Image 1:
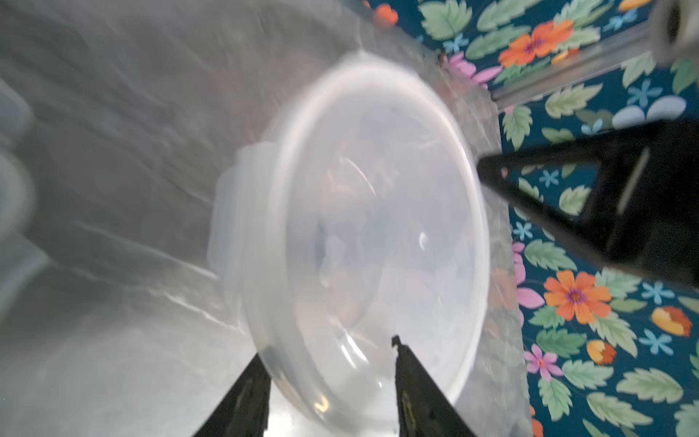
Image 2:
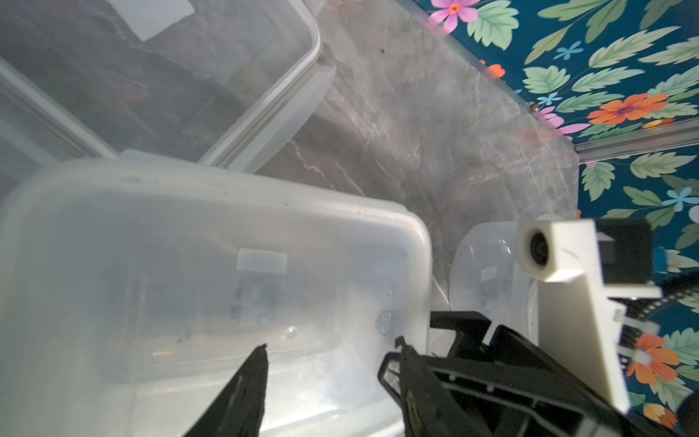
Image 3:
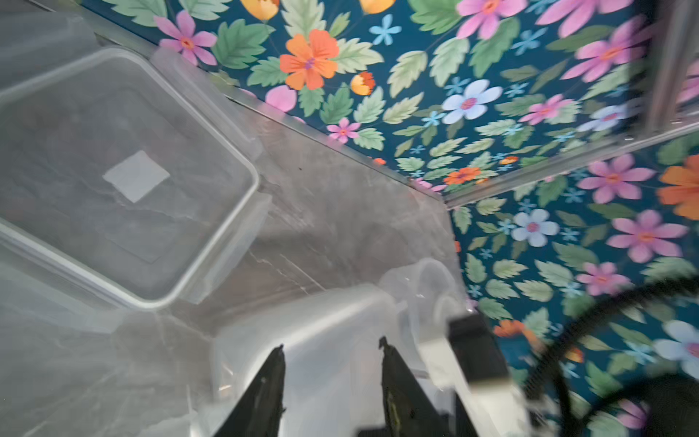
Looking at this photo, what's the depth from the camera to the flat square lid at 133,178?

21.0cm

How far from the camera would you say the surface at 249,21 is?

25.8cm

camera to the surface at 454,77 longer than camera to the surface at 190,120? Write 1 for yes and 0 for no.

1

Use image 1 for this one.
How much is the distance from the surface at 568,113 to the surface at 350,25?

43.7cm

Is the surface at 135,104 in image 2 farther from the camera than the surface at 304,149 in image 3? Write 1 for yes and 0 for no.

0

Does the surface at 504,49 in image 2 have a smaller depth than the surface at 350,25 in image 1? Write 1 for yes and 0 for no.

0

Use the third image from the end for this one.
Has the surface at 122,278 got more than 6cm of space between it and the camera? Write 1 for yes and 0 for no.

1

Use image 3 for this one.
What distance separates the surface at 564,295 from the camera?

55.7cm

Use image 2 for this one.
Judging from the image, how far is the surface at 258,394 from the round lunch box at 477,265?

30.1cm

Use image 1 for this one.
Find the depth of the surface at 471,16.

30.1cm

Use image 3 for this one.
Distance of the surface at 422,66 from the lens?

32.8cm

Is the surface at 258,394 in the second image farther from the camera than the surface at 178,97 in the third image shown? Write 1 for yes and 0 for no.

0

